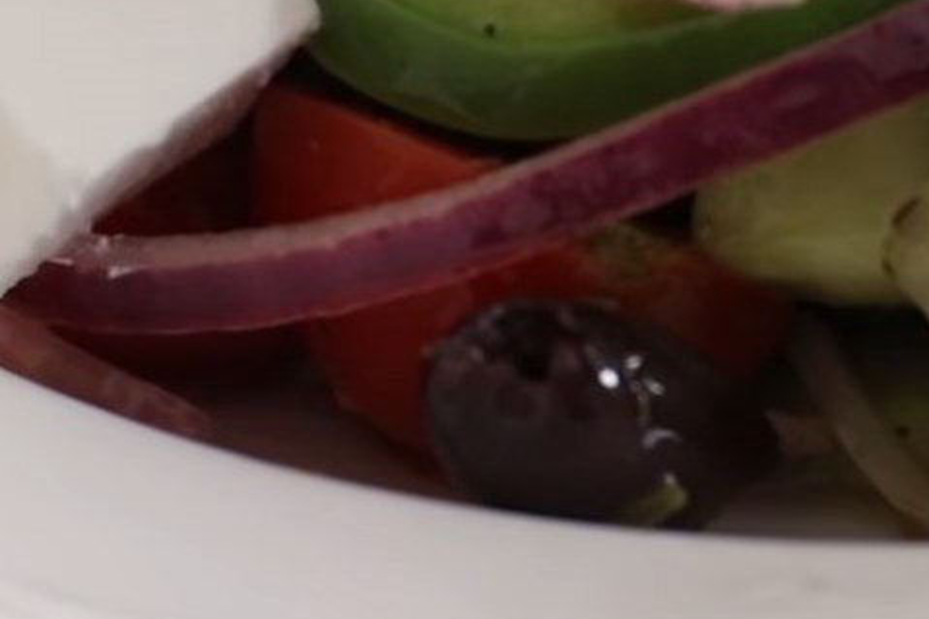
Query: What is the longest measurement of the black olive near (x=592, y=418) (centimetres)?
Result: 2 centimeters
